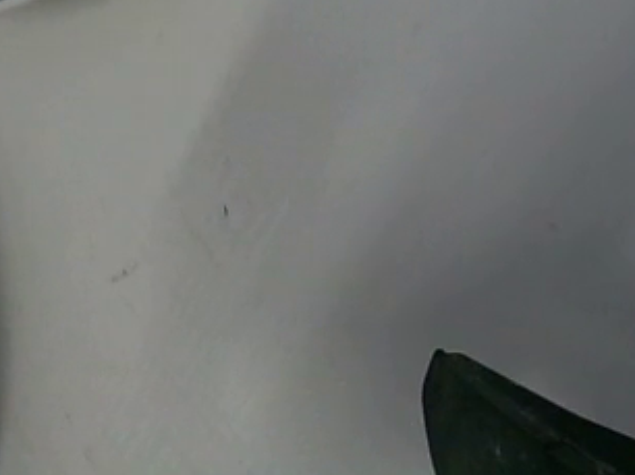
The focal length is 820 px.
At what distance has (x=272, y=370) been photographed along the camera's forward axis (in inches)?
7.93

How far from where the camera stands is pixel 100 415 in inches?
9.01

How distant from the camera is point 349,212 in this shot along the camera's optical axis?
0.19m

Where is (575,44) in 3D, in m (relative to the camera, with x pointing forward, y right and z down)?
(0.171, 0.050, -0.038)

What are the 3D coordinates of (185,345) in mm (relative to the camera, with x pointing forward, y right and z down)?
(215, -35, 29)

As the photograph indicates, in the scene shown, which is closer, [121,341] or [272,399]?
[272,399]

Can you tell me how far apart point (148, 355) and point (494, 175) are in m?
0.10

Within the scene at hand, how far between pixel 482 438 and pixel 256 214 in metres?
0.10

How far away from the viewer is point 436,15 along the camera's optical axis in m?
0.19

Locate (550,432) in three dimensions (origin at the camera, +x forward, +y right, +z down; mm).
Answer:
(106, 28, 24)

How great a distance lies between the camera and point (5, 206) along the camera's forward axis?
254 millimetres

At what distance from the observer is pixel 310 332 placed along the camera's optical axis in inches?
7.76

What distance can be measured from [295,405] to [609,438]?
10.3cm

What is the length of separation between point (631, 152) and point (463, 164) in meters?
0.03

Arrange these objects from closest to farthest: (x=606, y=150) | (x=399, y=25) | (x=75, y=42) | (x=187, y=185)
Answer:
(x=606, y=150) < (x=399, y=25) < (x=187, y=185) < (x=75, y=42)

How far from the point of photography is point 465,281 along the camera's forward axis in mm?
179

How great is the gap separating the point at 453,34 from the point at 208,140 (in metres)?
0.07

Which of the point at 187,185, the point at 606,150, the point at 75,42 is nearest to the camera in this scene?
the point at 606,150

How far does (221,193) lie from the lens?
8.35 inches

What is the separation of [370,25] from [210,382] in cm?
9.7

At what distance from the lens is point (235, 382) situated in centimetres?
20.7

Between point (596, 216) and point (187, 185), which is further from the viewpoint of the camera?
point (187, 185)
